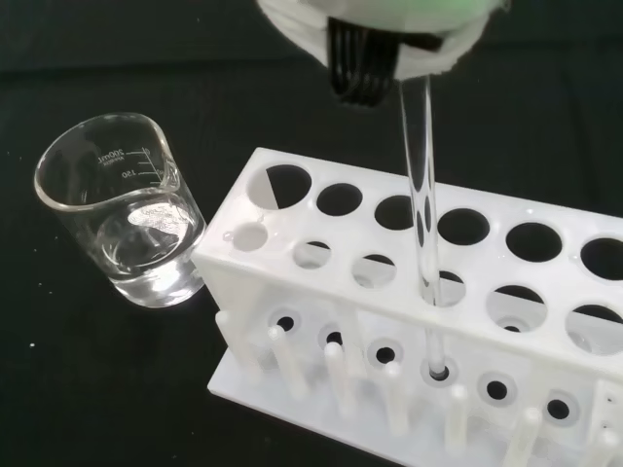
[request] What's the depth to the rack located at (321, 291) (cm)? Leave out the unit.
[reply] 24.6
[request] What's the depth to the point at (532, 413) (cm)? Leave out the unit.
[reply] 22.2
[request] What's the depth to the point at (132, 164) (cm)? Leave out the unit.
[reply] 34.8
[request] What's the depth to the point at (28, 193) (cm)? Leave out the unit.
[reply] 43.9
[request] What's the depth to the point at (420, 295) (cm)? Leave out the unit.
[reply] 23.8
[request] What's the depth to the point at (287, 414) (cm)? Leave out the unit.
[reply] 30.7
